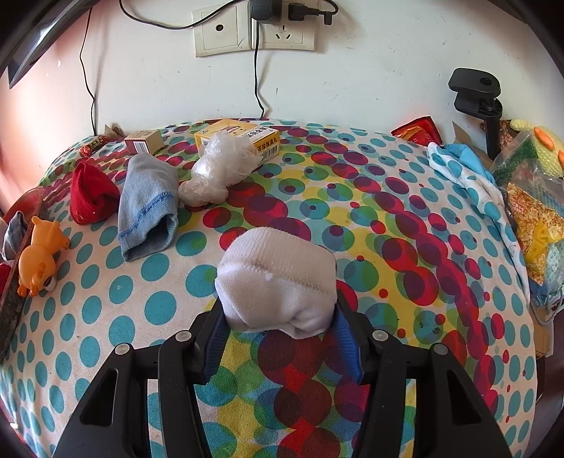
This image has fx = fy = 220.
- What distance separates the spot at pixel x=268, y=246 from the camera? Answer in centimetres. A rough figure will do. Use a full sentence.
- Seen from the camera, the spot at pixel x=268, y=246 lies at a depth of 10 cm.
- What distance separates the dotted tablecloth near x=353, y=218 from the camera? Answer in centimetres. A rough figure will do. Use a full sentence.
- Seen from the camera, the dotted tablecloth near x=353, y=218 lies at a depth of 17 cm.
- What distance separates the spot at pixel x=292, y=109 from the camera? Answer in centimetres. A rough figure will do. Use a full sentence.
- Seen from the camera, the spot at pixel x=292, y=109 lies at a depth of 28 cm.
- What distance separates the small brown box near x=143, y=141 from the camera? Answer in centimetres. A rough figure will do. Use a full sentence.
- Seen from the camera, the small brown box near x=143, y=141 lies at a depth of 23 cm.
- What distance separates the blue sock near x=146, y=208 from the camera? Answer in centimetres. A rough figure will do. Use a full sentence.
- Seen from the camera, the blue sock near x=146, y=208 lies at a depth of 14 cm.
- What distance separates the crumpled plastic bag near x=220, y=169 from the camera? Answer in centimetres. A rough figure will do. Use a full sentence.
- Seen from the camera, the crumpled plastic bag near x=220, y=169 lies at a depth of 15 cm.
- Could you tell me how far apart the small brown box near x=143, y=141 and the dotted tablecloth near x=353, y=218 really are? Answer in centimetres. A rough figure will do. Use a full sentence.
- The estimated distance from the dotted tablecloth near x=353, y=218 to the small brown box near x=143, y=141 is 27 cm.
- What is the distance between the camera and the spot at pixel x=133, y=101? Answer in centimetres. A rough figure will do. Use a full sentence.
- The spot at pixel x=133, y=101 appears at a camera distance of 26 cm.
